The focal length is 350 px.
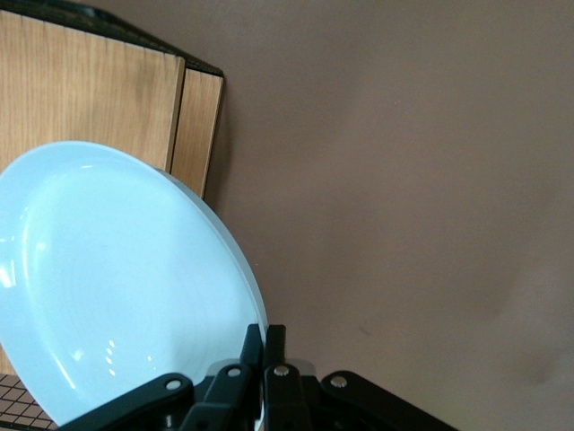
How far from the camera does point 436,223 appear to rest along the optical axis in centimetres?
43.1

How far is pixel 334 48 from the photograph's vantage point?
367 mm

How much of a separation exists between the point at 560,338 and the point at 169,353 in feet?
1.822

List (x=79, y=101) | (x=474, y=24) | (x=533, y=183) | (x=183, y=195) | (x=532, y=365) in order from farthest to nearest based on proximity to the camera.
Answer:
(x=532, y=365) > (x=533, y=183) > (x=474, y=24) > (x=79, y=101) > (x=183, y=195)

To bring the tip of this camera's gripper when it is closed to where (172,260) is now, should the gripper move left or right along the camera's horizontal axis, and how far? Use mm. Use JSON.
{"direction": "left", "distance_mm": 41}

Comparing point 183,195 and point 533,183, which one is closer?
point 183,195

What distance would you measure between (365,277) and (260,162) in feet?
0.661

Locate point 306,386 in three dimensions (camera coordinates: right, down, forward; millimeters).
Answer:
(6, 56, 115)

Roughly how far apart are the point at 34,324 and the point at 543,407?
0.674m

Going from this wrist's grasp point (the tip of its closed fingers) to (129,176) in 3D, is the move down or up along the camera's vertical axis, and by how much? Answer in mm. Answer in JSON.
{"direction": "up", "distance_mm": 77}

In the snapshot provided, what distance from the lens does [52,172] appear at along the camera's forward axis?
150 mm

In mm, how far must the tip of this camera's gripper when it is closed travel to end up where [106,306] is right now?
80

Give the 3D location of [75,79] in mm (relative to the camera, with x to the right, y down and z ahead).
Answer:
(-139, -89, 223)

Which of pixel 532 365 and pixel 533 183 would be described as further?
pixel 532 365

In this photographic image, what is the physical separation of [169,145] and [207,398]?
0.183m

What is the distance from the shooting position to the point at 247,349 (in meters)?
0.136

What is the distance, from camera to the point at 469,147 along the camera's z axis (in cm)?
40.0

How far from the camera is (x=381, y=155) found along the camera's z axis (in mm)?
404

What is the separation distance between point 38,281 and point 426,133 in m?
0.382

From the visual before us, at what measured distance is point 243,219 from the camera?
43.1 cm

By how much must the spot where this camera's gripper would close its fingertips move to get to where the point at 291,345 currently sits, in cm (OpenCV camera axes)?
(1.3, 12.3, 33.0)

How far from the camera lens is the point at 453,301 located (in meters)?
0.468

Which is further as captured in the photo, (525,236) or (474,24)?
(525,236)

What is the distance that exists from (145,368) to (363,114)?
0.328 meters

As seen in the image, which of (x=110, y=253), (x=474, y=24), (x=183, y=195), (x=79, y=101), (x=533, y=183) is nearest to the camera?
(x=183, y=195)

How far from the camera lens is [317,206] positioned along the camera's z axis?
42.5 cm

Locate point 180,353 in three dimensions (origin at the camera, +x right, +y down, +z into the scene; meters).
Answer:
(-0.052, 0.066, 0.167)
